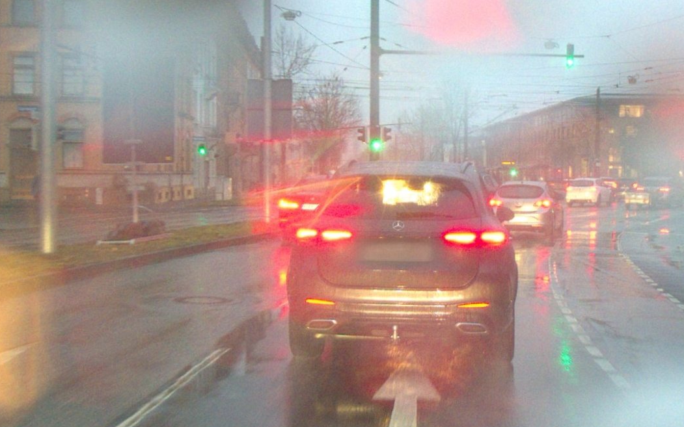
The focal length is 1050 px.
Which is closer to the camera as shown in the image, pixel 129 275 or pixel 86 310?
pixel 86 310

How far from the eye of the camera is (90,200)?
2134 inches

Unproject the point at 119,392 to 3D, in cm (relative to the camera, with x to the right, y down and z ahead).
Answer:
(-155, 119, 753)

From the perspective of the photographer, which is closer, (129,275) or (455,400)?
(455,400)

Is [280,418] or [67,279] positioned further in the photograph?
[67,279]

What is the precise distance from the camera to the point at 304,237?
25.8 ft

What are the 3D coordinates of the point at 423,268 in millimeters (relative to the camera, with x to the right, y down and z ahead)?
(595, 381, 7651)

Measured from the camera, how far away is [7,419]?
6.73m

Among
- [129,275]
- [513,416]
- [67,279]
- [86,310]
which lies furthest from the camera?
[129,275]

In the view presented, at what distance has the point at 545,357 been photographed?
7549 millimetres

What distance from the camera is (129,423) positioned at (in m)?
6.87

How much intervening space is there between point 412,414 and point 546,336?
1.11m

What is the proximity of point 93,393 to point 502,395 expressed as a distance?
2.91 m

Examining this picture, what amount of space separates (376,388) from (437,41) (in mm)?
2427

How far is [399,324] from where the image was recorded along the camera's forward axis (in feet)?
25.2

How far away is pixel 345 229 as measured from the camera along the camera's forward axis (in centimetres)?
770

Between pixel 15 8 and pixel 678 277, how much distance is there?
4394 centimetres

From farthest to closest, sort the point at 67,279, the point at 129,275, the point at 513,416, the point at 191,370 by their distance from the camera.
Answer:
1. the point at 129,275
2. the point at 67,279
3. the point at 191,370
4. the point at 513,416

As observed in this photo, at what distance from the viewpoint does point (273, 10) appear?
28066 mm

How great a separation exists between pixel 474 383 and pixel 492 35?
7.93 feet

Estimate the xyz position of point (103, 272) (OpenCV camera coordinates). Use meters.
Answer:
(-3.48, 0.82, 15.74)

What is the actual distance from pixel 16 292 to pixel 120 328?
10.3 feet

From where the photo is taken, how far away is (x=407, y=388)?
7.59 meters
